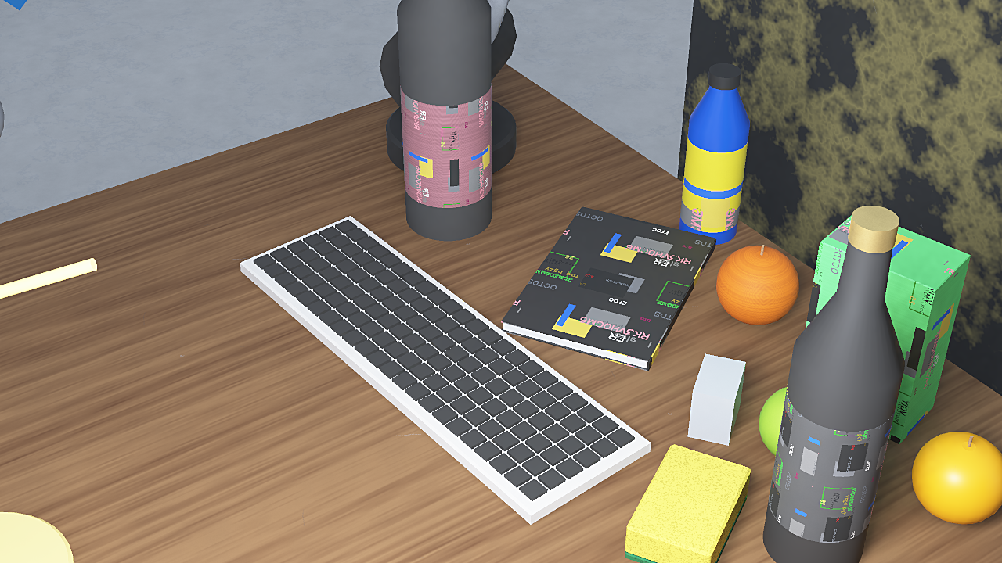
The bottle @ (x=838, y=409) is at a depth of 3.1 feet.
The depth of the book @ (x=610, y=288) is 4.3 feet.
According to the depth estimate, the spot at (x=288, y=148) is 5.1 feet from the camera.
